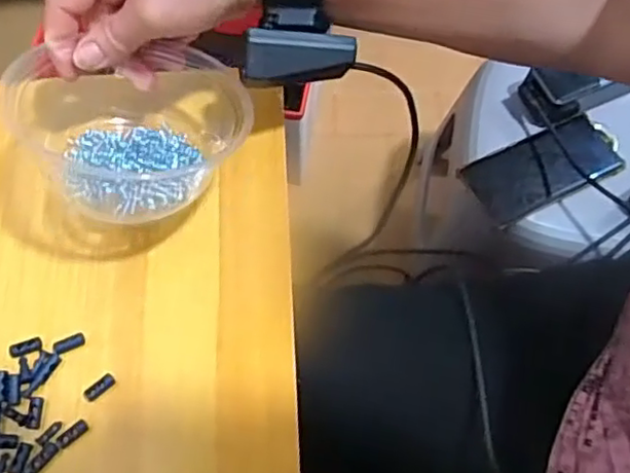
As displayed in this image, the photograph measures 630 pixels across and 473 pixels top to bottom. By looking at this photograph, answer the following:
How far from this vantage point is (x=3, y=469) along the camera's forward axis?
1.215ft

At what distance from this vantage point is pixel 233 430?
0.387 m

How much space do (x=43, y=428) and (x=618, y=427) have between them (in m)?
0.329

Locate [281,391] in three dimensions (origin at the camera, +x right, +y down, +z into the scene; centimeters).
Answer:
(-2.1, 9.5, 40.1)

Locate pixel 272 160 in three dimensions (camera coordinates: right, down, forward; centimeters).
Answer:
(-3.0, -5.3, 44.6)

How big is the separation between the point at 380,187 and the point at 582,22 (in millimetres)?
653

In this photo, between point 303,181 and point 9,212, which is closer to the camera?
point 9,212

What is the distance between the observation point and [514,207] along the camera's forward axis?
66.3 centimetres

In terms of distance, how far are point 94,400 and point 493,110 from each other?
1.788 feet

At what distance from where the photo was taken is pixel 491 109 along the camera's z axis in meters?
0.742

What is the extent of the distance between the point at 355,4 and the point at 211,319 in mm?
214

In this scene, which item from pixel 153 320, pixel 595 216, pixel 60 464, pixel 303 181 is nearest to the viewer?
pixel 60 464

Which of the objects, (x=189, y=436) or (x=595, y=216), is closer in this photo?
(x=189, y=436)

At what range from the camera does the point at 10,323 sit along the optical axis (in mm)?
403

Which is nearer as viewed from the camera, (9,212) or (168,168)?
(168,168)

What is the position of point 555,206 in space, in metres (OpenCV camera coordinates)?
(0.242, -0.031, 0.664)

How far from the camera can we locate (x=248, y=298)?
421mm

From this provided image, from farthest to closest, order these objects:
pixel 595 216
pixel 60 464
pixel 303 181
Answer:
pixel 303 181 → pixel 595 216 → pixel 60 464

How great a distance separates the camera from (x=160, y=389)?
395 millimetres

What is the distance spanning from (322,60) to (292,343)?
17.8cm

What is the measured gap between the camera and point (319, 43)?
0.389 m

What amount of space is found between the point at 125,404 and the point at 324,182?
632mm

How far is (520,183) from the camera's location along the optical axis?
2.196 feet
